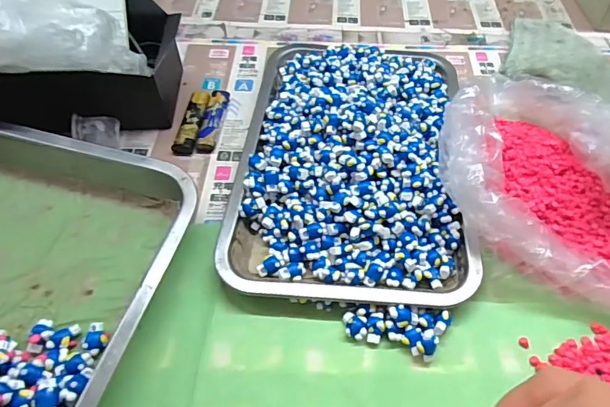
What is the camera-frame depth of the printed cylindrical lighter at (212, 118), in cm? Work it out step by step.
Edge pixels: (222, 90), (202, 153)
True size across the line of sight: about 6.8 cm
Size in pixels = sqrt((222 - 202)^2 + (153 - 90)^2) = 66 px
Focal length: about 450 px
Depth = focal length * true size / size in pixels = 450 * 6.8 / 66 = 46.4 cm
